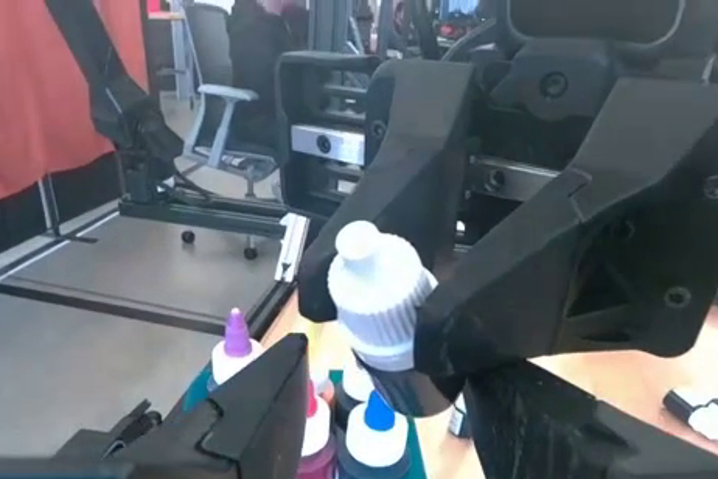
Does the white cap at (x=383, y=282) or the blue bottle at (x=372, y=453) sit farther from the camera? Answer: the blue bottle
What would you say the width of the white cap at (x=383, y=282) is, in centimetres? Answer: 1.6 cm
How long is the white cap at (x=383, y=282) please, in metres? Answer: 0.024 m
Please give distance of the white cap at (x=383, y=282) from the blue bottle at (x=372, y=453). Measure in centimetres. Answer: 15.6 cm
